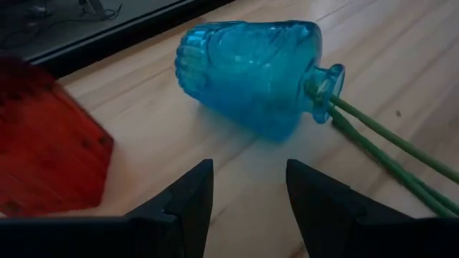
Moving the blue vase seen at (247, 70) horizontally to reach the green stem seen at (440, 167): right or left?
right

Using the blue vase seen at (247, 70) as the origin, is the green stem seen at (440, 167) up or down along the image's vertical axis?
down

